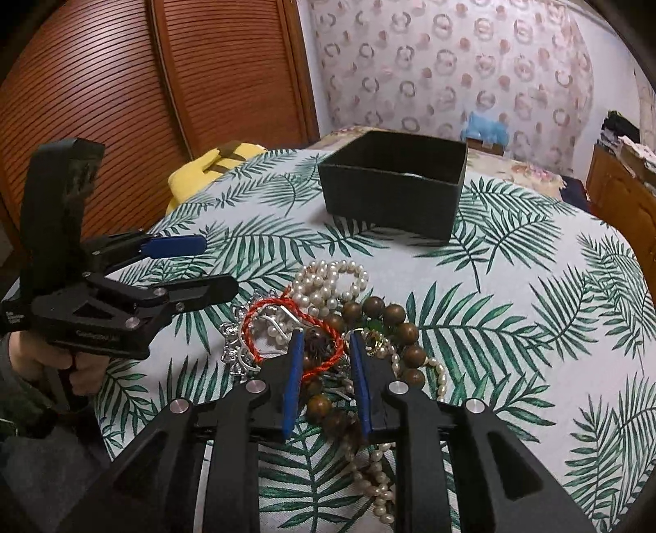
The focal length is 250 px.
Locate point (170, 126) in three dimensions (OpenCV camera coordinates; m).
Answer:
(-0.567, -0.547, 0.665)

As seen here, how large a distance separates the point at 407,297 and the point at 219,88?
1061 millimetres

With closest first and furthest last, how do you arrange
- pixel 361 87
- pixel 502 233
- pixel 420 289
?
pixel 420 289, pixel 502 233, pixel 361 87

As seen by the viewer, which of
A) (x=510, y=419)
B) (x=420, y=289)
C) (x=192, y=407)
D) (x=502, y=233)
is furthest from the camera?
(x=502, y=233)

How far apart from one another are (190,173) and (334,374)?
2.215 ft

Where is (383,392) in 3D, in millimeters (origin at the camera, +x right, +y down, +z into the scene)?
(19, 39, 77)

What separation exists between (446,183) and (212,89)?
39.67 inches

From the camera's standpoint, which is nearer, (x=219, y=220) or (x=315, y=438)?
(x=315, y=438)

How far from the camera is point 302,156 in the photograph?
15.43 inches

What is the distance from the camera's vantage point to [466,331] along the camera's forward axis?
143mm

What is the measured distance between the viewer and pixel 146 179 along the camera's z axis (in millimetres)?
672

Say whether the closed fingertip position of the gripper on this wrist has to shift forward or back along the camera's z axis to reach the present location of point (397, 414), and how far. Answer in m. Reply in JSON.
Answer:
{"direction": "back", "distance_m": 0.061}

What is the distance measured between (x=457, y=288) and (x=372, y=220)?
0.337 ft

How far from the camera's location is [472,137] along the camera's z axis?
4.676 ft

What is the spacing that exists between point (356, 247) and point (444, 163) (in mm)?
161

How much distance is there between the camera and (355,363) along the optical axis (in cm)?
9.7

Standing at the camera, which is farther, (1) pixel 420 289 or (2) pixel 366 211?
(2) pixel 366 211

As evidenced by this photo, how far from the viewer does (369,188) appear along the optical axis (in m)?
0.205

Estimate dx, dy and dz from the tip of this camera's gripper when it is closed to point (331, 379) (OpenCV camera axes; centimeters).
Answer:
(0.2, 2.3, 1.0)

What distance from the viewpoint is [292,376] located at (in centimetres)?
8.4

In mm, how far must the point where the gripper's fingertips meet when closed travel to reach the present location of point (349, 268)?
78

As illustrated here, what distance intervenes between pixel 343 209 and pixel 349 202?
0.012 metres

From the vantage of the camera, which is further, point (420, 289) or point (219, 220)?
point (219, 220)

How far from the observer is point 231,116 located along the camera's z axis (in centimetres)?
84.4

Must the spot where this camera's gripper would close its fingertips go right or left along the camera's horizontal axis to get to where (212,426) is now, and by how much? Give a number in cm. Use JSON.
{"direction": "left", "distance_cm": 3.5}

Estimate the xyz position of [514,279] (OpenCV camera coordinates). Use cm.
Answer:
(15.0, 0.2, 16.2)

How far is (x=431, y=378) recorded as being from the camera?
0.422ft
